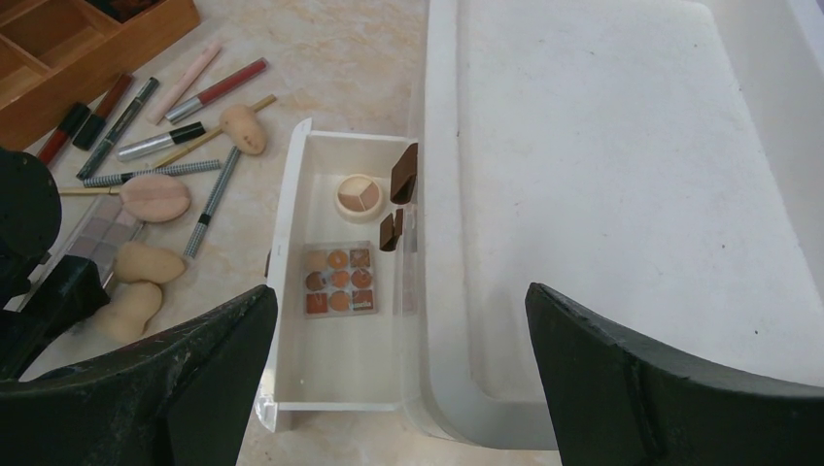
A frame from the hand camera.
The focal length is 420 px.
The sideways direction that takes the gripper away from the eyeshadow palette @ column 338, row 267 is right.
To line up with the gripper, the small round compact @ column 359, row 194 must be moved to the right in this image.
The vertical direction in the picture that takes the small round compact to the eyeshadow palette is down.
